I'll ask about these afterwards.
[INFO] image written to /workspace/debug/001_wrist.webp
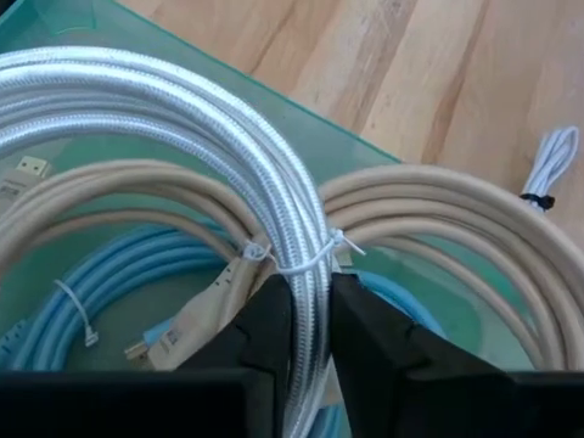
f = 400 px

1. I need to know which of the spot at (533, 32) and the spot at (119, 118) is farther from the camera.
spot at (533, 32)
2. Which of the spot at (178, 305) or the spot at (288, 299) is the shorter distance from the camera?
spot at (288, 299)
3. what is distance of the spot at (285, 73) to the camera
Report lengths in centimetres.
23.2
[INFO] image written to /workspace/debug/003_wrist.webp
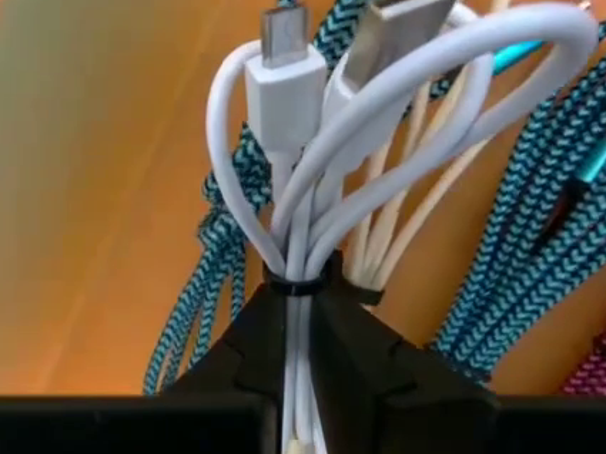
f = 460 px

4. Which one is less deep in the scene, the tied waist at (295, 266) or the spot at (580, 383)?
tied waist at (295, 266)
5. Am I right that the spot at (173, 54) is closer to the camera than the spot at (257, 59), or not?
No
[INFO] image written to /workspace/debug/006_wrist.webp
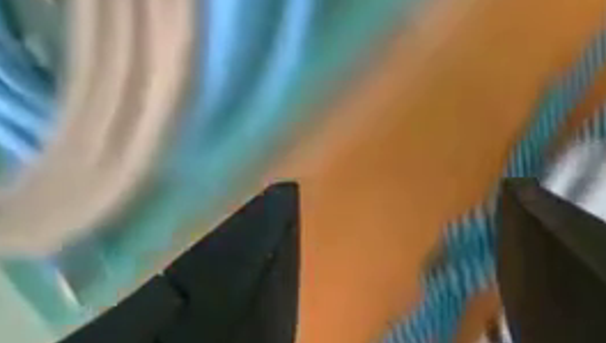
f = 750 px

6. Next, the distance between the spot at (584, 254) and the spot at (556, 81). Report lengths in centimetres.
9.4
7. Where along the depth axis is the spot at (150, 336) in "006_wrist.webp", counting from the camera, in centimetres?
6.4
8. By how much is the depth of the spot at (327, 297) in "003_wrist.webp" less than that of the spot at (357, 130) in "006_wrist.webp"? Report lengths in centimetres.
9.0
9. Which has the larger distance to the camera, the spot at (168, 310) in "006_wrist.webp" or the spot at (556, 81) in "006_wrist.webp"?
spot at (556, 81) in "006_wrist.webp"
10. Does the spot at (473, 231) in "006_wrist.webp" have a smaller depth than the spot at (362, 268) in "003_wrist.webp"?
No
